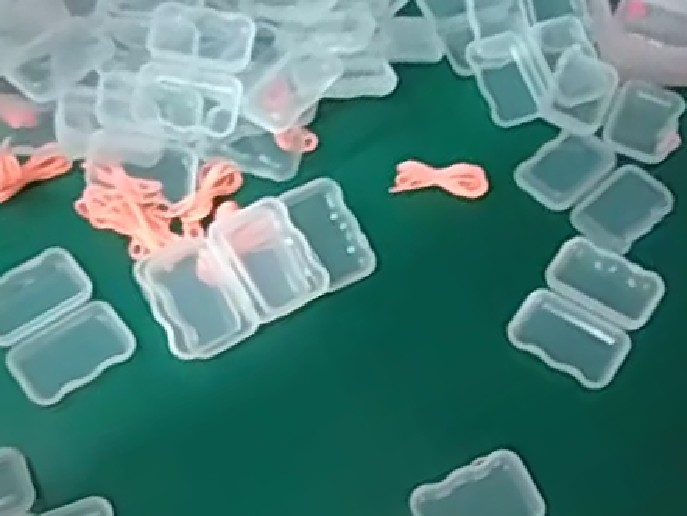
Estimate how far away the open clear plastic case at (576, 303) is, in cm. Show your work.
Opposite edges: (619, 255), (551, 368)
Real size ≈ 6.8 cm
Size in pixels = sqrt((619 - 551)^2 + (368 - 255)^2) = 132 px
Focal length ≈ 990 px
Depth = focal length * real size / size in pixels = 990 * 6.8 / 132 = 51.0 cm
